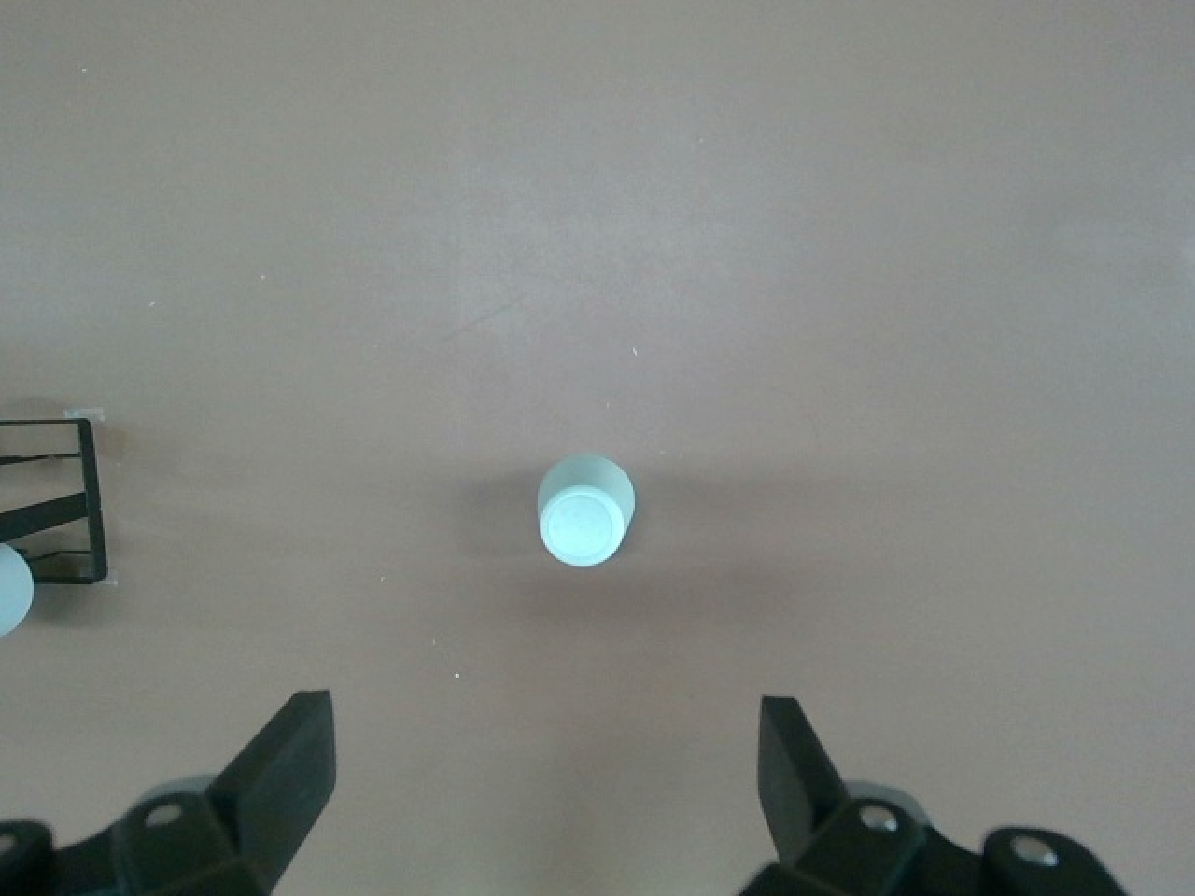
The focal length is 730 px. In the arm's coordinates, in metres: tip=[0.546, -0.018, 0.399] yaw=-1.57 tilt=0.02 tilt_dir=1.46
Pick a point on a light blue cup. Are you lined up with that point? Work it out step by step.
Light blue cup: pixel (587, 493)
Spot straight below the gripper: (590, 484)
Gap right in the picture ≈ -0.002 m
Gap up in the picture ≈ -0.005 m
Picture right, in the arm's axes = (cos(yaw), sin(yaw)) = (cos(-1.57), sin(-1.57)) = (0.001, -1.000)
Picture up, in the arm's axes = (-sin(yaw), cos(yaw)) = (1.000, 0.001)
Move = gap right * picture right + gap up * picture up = -0.002 * (0.001, -1.000) + (-0.005) * (1.000, 0.001) = (-0.005, 0.002) m
Goal = tip + move = (0.546, -0.018) + (-0.005, 0.002) = (0.541, -0.016) m
Length of the move = sqrt((-0.005)^2 + 0.002^2) = 0.005 m
Lined up (within 0.02 m)? 0.005 < 0.02, so yes
